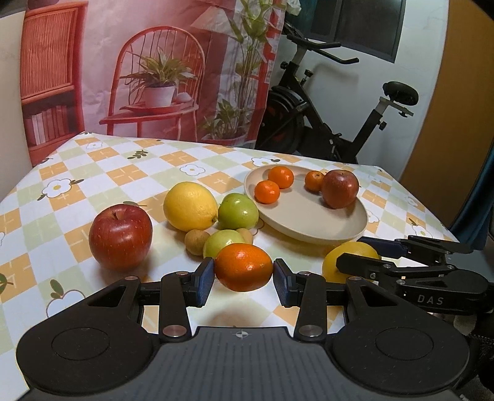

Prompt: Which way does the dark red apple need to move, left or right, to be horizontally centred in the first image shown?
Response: Left.

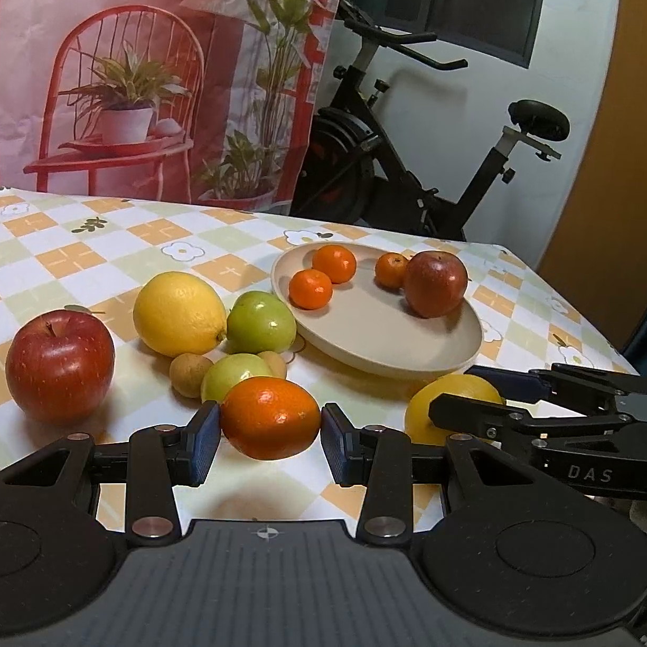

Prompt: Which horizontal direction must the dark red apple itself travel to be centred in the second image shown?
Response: Left.

